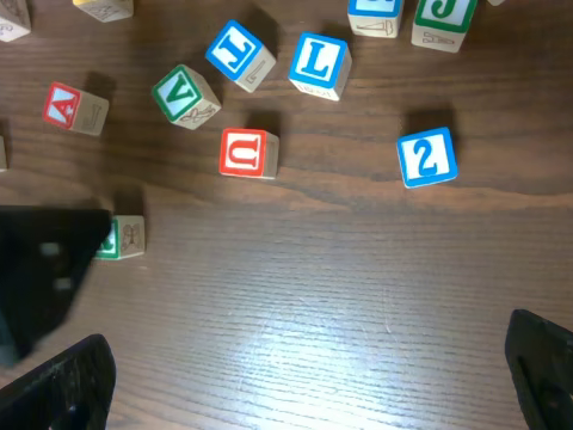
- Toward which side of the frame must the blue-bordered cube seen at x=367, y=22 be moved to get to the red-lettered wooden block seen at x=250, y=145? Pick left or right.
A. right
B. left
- B
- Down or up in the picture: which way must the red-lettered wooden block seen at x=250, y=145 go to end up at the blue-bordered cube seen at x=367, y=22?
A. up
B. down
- A
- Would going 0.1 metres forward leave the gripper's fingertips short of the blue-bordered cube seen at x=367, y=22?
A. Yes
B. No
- A
